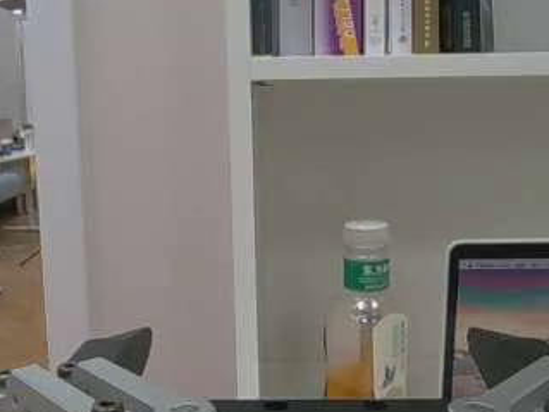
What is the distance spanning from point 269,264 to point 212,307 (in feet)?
0.293

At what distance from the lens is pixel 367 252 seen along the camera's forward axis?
57.9cm

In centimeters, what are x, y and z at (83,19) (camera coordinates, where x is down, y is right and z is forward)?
(-21.3, -21.8, 76.8)

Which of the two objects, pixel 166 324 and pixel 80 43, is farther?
pixel 166 324

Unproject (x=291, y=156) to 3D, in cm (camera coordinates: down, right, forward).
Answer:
(-5.8, 2.0, 78.4)

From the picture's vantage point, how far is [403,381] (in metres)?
0.599

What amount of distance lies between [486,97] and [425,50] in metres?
0.234

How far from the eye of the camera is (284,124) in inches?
30.67

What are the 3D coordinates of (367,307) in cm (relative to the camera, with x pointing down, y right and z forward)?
(8.7, 7.9, 58.2)

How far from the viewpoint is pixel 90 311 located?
81.7 cm

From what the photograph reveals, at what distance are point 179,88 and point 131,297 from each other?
25.6 cm

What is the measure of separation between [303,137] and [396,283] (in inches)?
8.07

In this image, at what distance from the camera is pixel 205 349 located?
2.720ft

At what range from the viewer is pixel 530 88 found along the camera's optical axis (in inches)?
30.19

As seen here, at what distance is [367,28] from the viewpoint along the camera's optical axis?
1.942 ft

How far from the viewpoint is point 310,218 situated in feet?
2.610

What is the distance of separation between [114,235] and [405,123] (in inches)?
14.39

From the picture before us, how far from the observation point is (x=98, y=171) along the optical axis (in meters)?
0.796

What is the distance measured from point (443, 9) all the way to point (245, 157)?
223 millimetres
